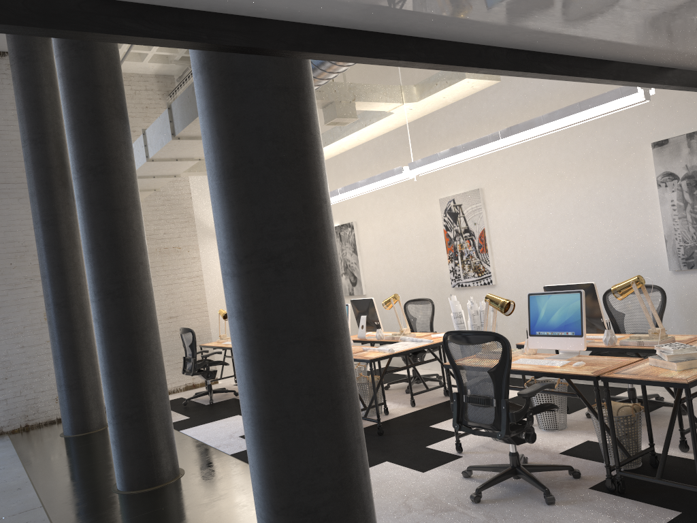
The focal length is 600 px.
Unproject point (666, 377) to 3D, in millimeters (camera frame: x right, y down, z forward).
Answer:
(1778, 596, 3373)

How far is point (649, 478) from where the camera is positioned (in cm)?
347

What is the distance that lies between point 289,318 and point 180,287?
309 inches

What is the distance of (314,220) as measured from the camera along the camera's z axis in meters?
2.54

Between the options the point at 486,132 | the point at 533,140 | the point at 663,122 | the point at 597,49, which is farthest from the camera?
the point at 486,132

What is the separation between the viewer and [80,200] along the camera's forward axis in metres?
5.08

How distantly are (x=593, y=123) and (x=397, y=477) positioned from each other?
13.0 feet

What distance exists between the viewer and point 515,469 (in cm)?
397

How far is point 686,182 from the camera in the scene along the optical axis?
5305 millimetres

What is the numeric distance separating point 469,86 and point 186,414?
17.6 feet

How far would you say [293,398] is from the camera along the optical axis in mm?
2458

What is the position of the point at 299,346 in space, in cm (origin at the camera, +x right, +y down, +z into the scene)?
(-20, 31, 246)

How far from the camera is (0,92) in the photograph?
28.5 ft

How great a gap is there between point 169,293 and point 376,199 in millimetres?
3667

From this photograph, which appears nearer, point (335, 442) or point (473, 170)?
point (335, 442)

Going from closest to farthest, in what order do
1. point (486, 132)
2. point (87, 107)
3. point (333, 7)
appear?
point (333, 7)
point (87, 107)
point (486, 132)

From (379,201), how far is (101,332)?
197 inches

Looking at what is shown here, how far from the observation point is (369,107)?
5820 mm

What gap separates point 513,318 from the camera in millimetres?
7191

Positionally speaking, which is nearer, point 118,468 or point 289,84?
point 289,84

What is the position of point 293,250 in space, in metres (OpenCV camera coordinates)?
(-0.22, -0.08, 2.47)

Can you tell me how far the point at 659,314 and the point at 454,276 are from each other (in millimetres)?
3034
